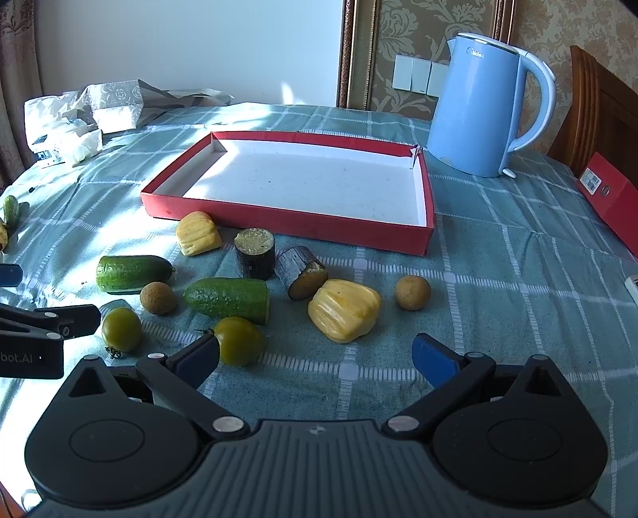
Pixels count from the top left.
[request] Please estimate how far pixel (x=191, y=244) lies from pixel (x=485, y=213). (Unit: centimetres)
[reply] 35.2 cm
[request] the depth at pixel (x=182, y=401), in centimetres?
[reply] 6.2 cm
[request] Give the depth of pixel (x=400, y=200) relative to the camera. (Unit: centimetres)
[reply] 34.0 cm
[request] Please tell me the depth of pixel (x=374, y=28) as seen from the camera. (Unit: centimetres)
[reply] 51.4 cm
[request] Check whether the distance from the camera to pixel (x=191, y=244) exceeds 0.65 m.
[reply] No
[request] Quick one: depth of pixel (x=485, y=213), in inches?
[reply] 13.6 in
